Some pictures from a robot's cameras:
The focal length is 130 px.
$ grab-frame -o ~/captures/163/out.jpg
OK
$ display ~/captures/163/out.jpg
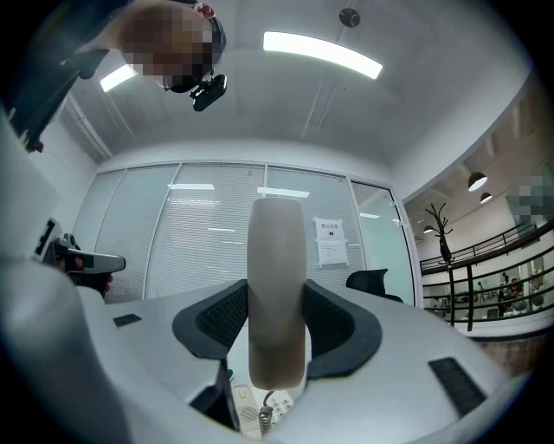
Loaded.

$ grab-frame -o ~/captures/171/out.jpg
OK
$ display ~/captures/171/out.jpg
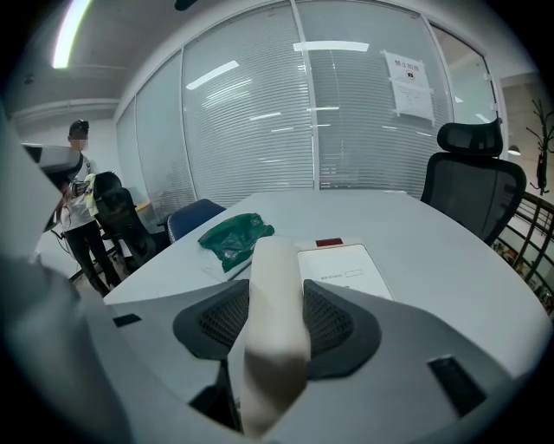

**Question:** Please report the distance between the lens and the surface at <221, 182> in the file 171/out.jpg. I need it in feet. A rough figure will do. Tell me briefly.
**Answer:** Estimated at 3ft.

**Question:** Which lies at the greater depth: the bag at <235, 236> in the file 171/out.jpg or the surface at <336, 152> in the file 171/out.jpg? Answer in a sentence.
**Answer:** The farther one is the surface at <336, 152> in the file 171/out.jpg.

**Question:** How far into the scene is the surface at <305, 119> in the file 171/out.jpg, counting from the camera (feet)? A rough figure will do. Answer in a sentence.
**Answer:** That's 2ft.

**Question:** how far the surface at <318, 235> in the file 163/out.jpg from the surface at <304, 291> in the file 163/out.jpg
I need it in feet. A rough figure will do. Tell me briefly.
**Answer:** 4ft

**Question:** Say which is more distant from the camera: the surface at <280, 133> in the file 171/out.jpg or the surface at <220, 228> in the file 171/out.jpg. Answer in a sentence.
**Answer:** The surface at <280, 133> in the file 171/out.jpg is more distant.

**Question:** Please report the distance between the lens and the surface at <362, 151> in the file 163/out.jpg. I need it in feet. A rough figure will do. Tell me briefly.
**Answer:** 6ft, roughly.

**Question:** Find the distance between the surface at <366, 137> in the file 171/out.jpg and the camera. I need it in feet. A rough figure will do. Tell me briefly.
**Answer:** Depth: 2ft.

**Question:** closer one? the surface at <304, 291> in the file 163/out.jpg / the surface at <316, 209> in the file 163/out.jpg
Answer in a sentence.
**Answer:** That would be the surface at <304, 291> in the file 163/out.jpg.

